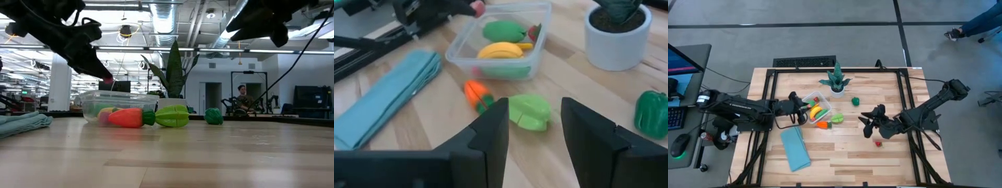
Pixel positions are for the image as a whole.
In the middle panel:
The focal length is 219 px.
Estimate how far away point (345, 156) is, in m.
0.035
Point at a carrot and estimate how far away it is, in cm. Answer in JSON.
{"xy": [475, 92], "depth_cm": 34.9}
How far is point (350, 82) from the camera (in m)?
0.516
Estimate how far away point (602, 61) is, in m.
0.354
